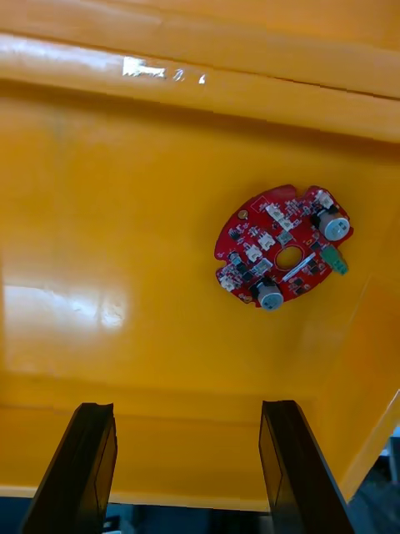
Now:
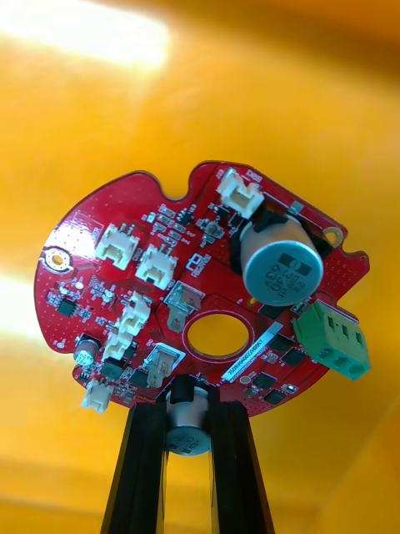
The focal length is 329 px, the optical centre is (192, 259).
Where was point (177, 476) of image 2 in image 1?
[218, 386]
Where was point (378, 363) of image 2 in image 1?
[333, 300]
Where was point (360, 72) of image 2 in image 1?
[296, 146]
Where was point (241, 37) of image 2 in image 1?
[233, 137]
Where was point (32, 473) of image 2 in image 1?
[127, 393]
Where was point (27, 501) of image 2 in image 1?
[125, 413]
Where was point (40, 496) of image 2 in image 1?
[133, 409]
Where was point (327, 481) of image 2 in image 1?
[314, 380]
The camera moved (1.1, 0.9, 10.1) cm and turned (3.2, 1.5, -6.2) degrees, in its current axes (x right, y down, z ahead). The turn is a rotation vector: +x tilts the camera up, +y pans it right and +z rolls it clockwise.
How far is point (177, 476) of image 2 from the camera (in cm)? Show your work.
Match in image 1: (218, 386)
Lens distortion: small
Corrected for the turn = (218, 386) rotated by (-3.2, -1.5, 6.2) degrees = (195, 409)
Shift in y = 409 - 476 = -67 px
Pixels from centre = 409 - 259 = 150 px
Depth = (focal length * move down - pixels from centre * move ahead) / shift = (329 * 0.9 - 150 * 10.1) / (-67) = (296.1 - 1515) / (-67) = -1218.9 / (-67) = 18.2 cm
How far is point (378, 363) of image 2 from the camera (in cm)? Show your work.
Match in image 1: (333, 300)
Lens distortion: small
Corrected for the turn = (333, 300) rotated by (-3.2, -1.5, 6.2) degrees = (318, 333)
Shift in x = 318 - 378 = -60 px
Pixels from centre = 318 - 192 = 126 px
Depth = (focal length * move right - pixels from centre * move ahead) / shift = (329 * 1.1 - 126 * 10.1) / (-60) = (361.9 - 1272.6) / (-60) = -910.7 / (-60) = 15.2 cm
